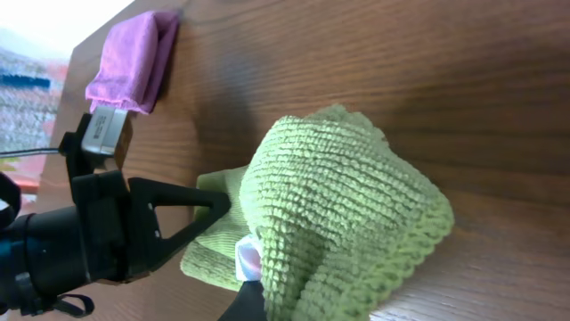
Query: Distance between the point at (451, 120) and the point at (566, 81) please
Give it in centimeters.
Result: 4.9
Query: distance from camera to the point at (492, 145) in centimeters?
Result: 14.9
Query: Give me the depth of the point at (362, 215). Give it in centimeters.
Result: 8.0
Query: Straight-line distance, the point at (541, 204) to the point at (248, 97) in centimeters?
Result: 22.2
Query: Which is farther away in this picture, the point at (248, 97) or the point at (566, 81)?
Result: point at (248, 97)
